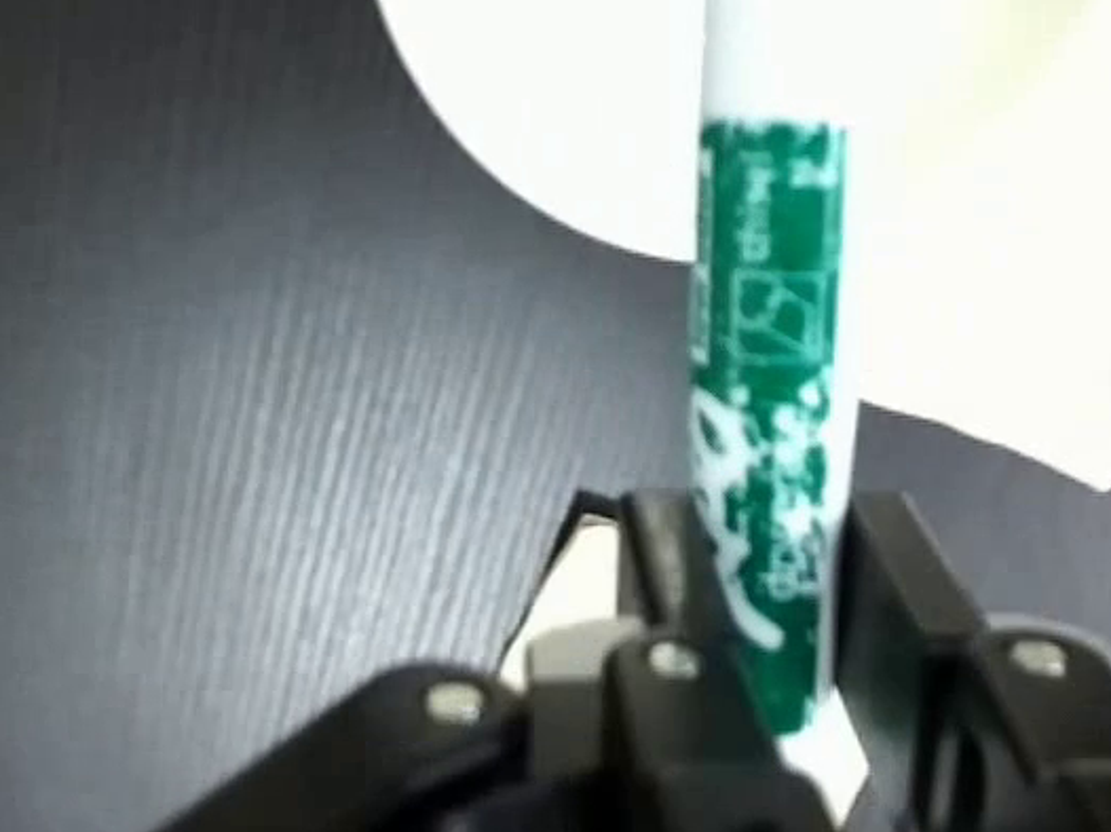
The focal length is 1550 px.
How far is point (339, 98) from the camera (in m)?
0.302
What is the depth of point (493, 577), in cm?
36.3
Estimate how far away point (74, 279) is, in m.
0.315
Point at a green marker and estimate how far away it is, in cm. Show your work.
Location: (771, 402)
Endpoints: (691, 335), (835, 336)
Apparent span = √((835 − 691)² + (336 − 335)²) = 144 px
Actual span ≈ 1.4 cm
Distance from the camera = focal length × actual span ÷ apparent span = 1550 × 1.4 ÷ 144 = 15.1 cm
